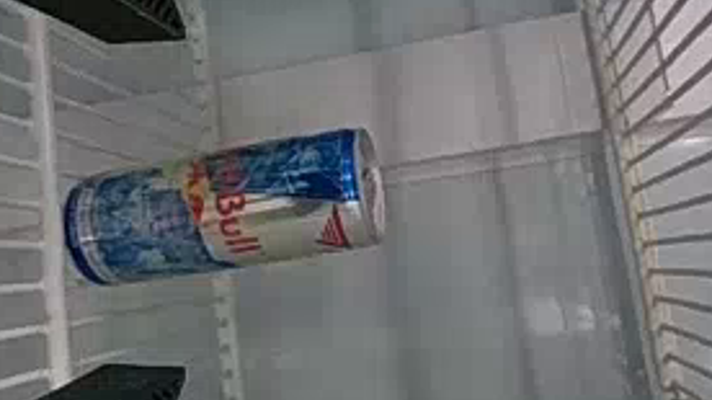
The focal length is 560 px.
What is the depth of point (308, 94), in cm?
40.3
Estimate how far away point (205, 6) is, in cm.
43.0
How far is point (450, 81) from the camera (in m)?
0.386
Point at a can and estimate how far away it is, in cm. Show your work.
Location: (267, 202)
Edges: (214, 153), (232, 267)
Size in pixels = √((232 - 214)² + (267 - 153)²) = 115 px
Real size ≈ 4.9 cm
Depth = focal length × real size / size in pixels = 560 × 4.9 / 115 = 23.9 cm
